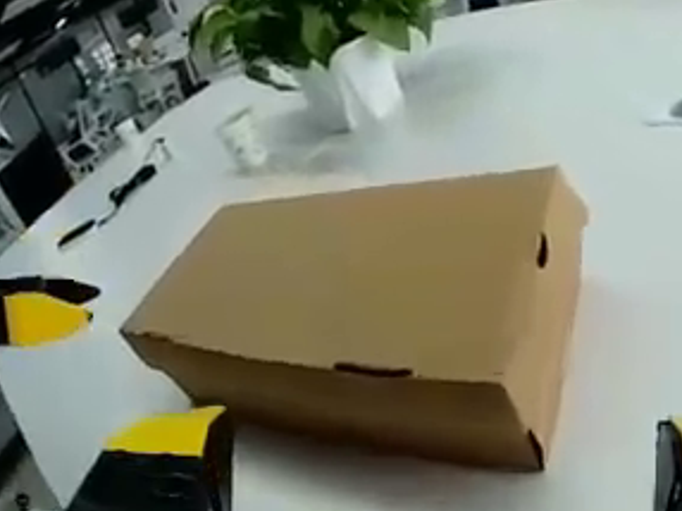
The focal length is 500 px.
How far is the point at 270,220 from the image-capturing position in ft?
1.239

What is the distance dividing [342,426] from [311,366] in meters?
0.063

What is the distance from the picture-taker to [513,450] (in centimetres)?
21.9

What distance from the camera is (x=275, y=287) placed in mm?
302

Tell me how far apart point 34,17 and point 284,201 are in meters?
6.787

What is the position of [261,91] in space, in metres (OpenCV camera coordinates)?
(-0.221, -0.421, 1.270)

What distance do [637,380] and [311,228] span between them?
0.740 ft

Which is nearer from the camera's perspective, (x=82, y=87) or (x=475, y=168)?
(x=475, y=168)

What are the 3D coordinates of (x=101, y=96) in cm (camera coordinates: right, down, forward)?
(-278.9, -165.5, 505.0)

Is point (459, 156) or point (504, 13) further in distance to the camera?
point (504, 13)

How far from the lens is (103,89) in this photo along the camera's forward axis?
16.659ft

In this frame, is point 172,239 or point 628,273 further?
point 172,239

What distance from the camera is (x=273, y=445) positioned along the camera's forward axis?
328mm

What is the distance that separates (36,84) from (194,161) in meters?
5.926

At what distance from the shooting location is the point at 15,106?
16.912 feet

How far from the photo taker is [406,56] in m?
0.966

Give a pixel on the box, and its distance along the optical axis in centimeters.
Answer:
(370, 302), 25.1 centimeters

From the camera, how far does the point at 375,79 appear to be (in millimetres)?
691
